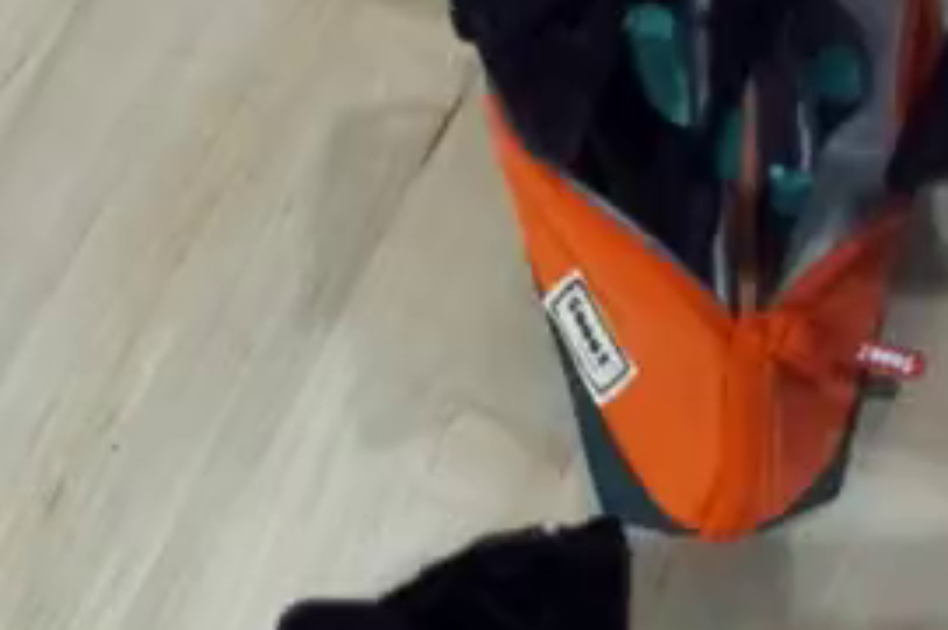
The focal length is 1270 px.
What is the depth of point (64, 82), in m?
0.442
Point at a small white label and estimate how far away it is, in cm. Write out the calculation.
Position in the image: (610, 372)
Endpoints: (557, 286), (619, 392)
Size in pixels = sqrt((619 - 557)**2 + (392 - 286)**2) = 123 px
Real size ~ 3.5 cm
Distance from the camera = focal length * real size / size in pixels = 1270 * 3.5 / 123 = 36.1 cm
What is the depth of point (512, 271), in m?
0.425
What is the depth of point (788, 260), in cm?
35.9
